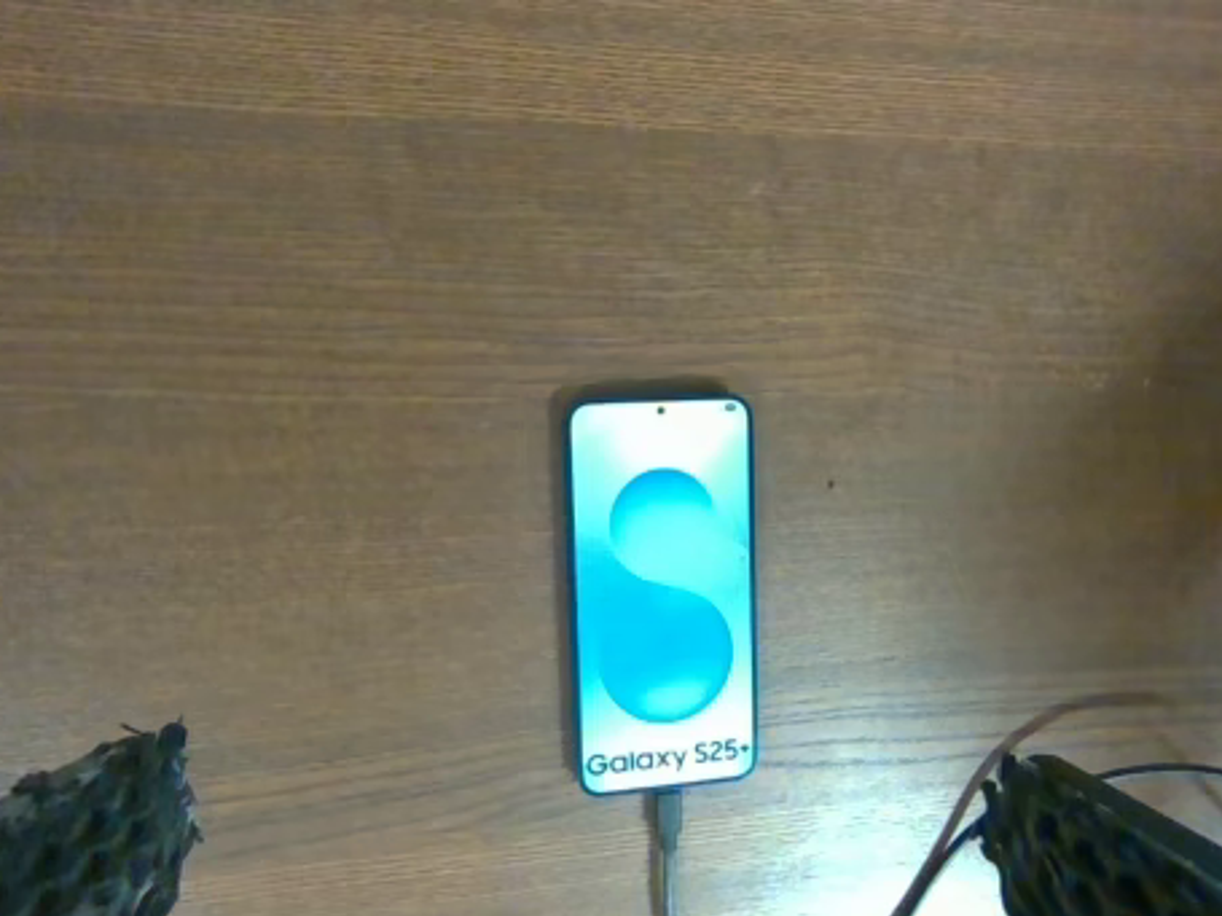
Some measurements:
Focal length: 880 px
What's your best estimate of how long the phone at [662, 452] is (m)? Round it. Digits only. 0.16
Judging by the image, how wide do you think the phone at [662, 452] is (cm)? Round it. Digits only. 7
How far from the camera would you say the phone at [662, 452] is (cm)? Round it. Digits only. 34
